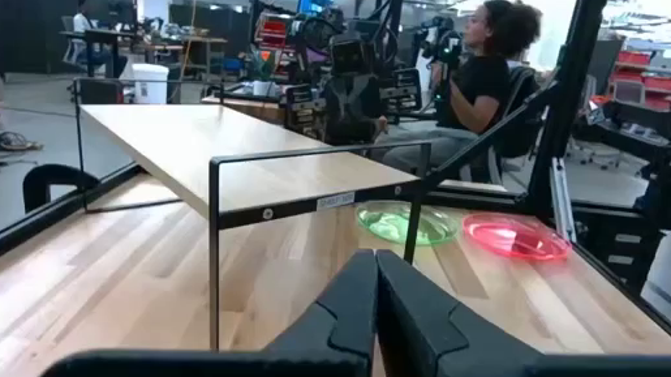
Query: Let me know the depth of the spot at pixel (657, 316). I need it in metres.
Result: Approx. 0.475 m
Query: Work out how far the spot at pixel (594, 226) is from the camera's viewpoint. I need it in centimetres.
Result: Approx. 76.9 cm
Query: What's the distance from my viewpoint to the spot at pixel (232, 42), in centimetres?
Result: Approx. 484.2 cm
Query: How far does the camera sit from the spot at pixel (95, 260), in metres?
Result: Approx. 0.474 m
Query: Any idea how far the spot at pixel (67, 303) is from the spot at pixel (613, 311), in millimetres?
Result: Approx. 583 mm
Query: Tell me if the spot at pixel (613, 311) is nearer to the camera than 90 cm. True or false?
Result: True
